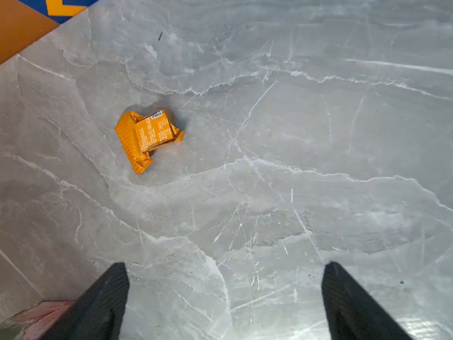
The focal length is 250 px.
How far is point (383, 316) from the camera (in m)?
0.07
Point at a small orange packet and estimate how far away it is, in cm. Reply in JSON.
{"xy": [144, 134], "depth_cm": 27.2}
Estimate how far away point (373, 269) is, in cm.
21.2
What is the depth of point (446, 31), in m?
0.21
